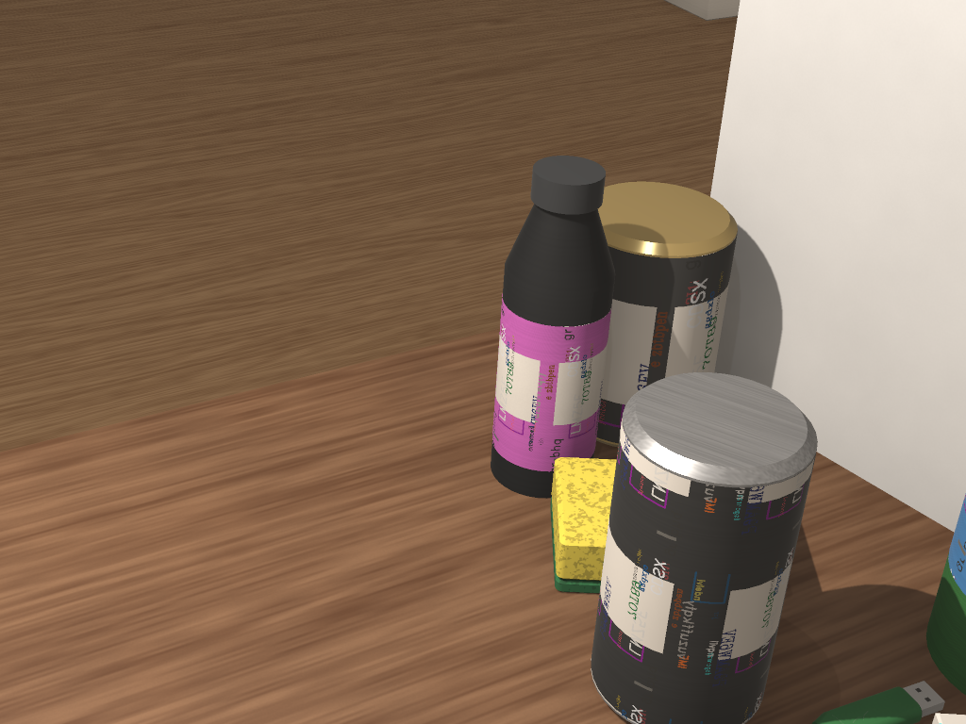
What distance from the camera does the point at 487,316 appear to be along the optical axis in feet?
7.13

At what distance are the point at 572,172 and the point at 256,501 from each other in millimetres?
200

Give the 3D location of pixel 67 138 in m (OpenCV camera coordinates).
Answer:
(-0.791, -0.427, 2.674)

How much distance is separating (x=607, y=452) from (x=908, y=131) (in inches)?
7.89

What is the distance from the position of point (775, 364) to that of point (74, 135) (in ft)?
7.39

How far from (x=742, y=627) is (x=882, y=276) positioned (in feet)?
0.67

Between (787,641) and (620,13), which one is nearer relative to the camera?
(787,641)

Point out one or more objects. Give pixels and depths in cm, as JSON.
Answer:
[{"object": "plug", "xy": [888, 707], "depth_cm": 52.1}]

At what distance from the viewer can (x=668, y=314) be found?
628 millimetres

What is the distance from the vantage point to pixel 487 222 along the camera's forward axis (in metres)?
2.46

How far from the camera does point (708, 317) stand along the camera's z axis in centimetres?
64.0

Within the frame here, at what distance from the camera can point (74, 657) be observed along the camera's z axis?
53.2 cm

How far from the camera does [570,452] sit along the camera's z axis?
62.3 cm

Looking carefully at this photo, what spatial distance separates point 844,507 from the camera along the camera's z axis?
0.64m

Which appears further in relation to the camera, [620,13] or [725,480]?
[620,13]

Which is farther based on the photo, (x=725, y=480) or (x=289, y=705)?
(x=289, y=705)

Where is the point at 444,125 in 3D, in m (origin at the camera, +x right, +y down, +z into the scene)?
(-0.077, -0.476, 2.832)

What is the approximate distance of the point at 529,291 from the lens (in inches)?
22.98
